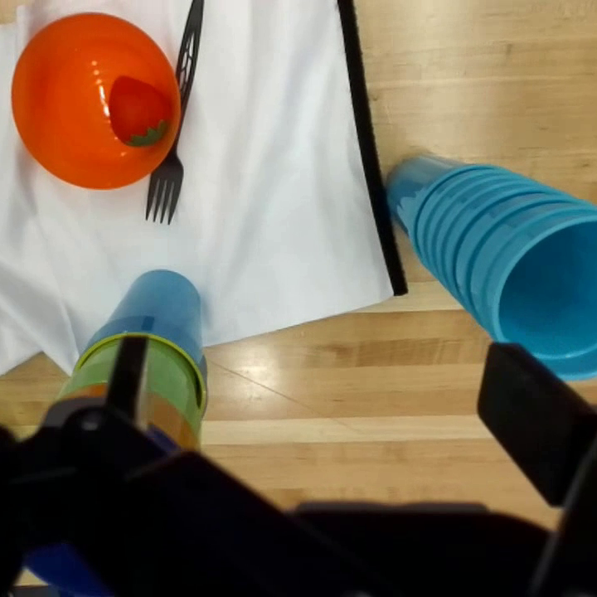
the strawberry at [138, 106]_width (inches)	2
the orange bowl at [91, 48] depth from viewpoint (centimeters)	44
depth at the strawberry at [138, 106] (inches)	17
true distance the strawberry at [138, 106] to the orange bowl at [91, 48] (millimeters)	58
